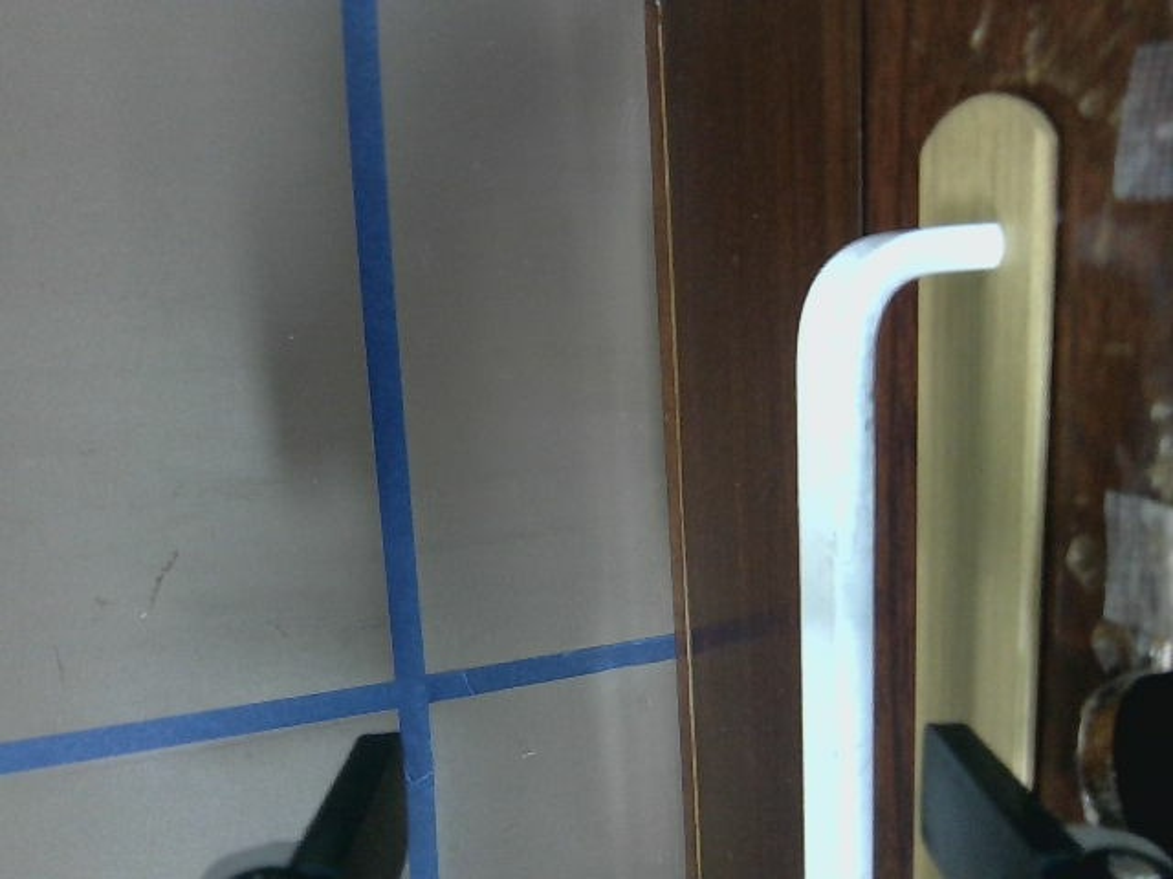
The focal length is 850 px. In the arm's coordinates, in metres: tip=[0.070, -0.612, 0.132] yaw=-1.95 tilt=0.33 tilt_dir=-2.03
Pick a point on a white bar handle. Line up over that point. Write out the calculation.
White bar handle: pixel (834, 552)
Going straight down, the gripper lands at: (503, 562)
Error right in the picture ≈ 0.022 m
Error up in the picture ≈ 0.041 m
Picture right, in the arm's axes = (cos(yaw), sin(yaw)) = (cos(-1.95), sin(-1.95)) = (-0.370, -0.929)
Picture up, in the arm's axes = (-sin(yaw), cos(yaw)) = (0.929, -0.370)
Move = error right * picture right + error up * picture up = 0.022 * (-0.370, -0.929) + 0.041 * (0.929, -0.370) = (0.030, -0.036) m
Goal = tip + move = (0.070, -0.612) + (0.030, -0.036) = (0.100, -0.648) m
Distance to move = sqrt(0.030^2 + (-0.036)^2) = 0.047 m
Lined up before the move (within 0.02 m)? 0.047 >= 0.02, so no
